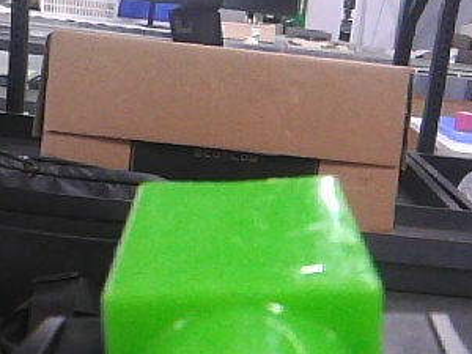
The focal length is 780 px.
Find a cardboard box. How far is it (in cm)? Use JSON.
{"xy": [143, 103], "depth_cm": 94.7}
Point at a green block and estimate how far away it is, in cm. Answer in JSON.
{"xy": [244, 290], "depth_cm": 8.3}
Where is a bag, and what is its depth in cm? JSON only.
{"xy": [10, 236], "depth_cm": 79.4}
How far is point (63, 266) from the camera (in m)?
0.804
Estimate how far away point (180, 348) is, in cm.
8.0
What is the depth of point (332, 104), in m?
0.960
